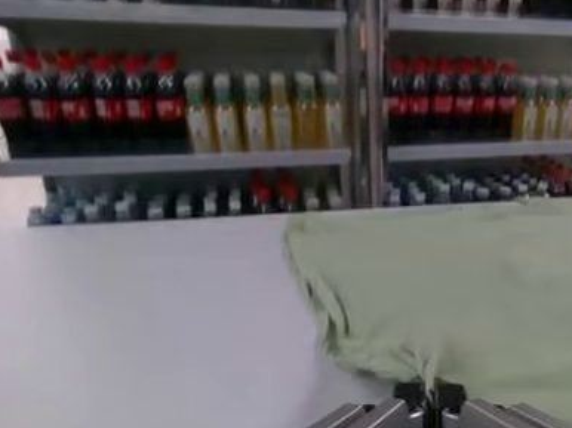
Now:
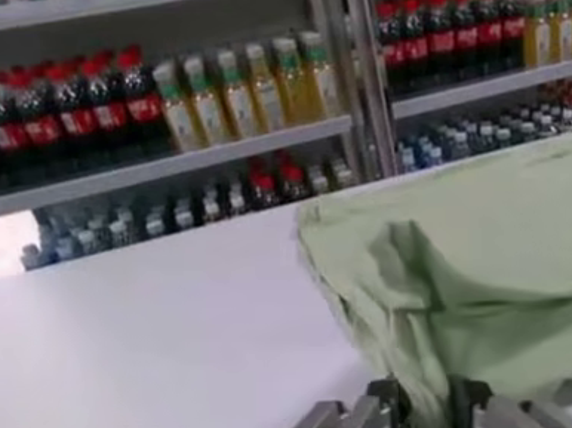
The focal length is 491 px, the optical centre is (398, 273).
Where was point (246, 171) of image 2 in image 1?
[247, 180]
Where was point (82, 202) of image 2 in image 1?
[90, 179]
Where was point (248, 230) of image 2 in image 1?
[242, 229]
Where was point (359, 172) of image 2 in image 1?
[349, 200]
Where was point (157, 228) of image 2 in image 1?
[158, 214]
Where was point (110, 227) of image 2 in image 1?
[114, 205]
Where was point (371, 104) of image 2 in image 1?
[371, 144]
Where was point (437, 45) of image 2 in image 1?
[437, 105]
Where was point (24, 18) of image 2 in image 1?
[81, 13]
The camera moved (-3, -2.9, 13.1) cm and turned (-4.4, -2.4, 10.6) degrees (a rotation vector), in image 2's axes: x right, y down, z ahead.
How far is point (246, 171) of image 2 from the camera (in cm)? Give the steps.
Match in image 1: (247, 180)
Lens distortion: small
Corrected for the turn = (247, 180) rotated by (4.4, 2.4, -10.6) degrees = (249, 170)
Parallax in x = 249 - 246 = 3 px, too small to triangulate
Estimated depth: about 142.6 cm
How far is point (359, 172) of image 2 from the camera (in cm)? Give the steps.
Match in image 1: (349, 200)
Lens distortion: small
Corrected for the turn = (349, 200) rotated by (4.4, 2.4, -10.6) degrees = (353, 170)
Parallax in x = 353 - 359 = -6 px, too small to triangulate
Estimated depth: about 134.7 cm
